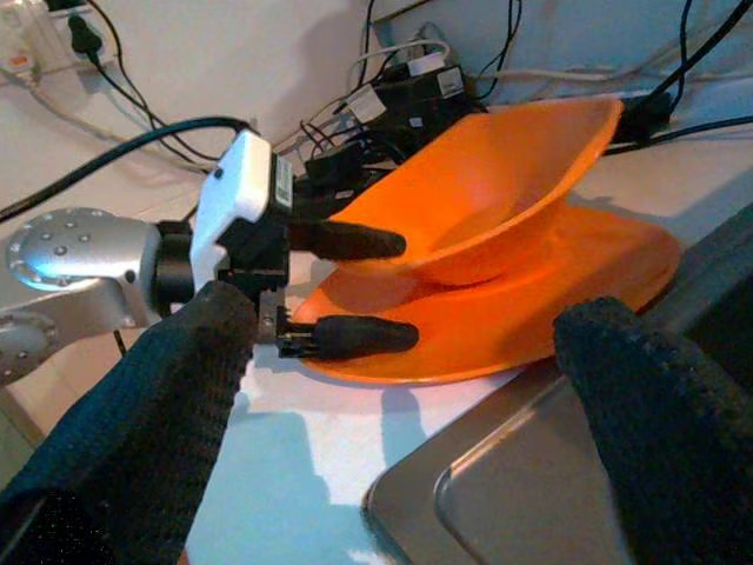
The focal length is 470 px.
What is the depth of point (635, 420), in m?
0.074
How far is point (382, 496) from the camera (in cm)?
17.8
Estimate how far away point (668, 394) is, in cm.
6.6
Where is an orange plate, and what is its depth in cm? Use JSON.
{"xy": [477, 199], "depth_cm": 34.5}
